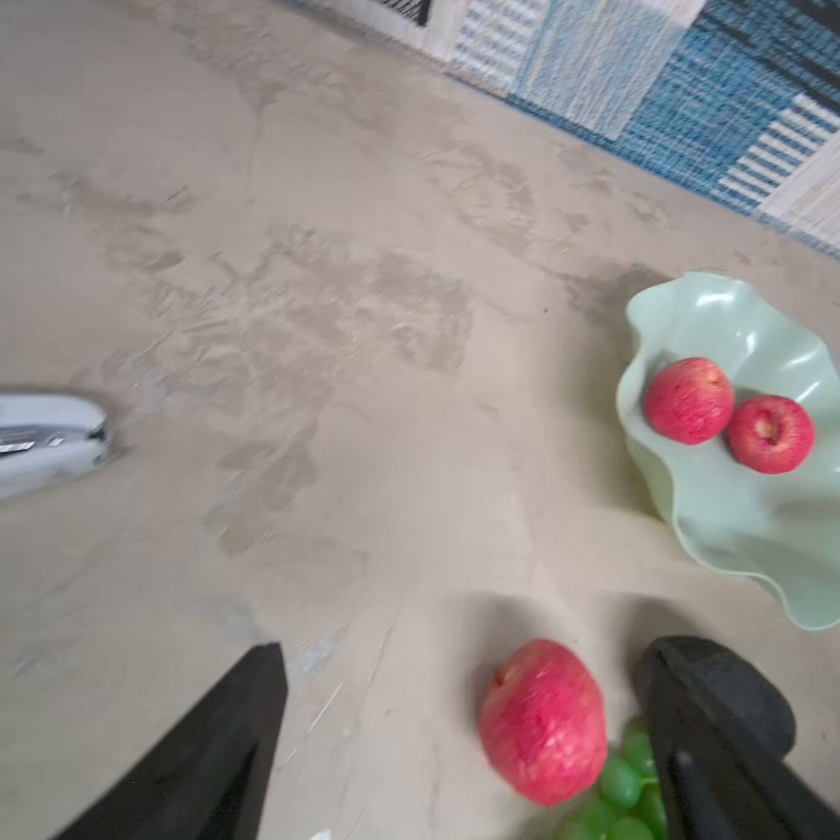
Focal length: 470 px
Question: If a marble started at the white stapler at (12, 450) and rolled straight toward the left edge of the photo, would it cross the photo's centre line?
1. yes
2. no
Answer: 2.

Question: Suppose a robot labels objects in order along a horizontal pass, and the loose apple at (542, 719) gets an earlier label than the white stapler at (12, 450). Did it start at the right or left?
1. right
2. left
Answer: 1.

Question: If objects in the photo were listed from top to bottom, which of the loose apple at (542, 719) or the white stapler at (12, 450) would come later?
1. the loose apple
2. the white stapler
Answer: 1.

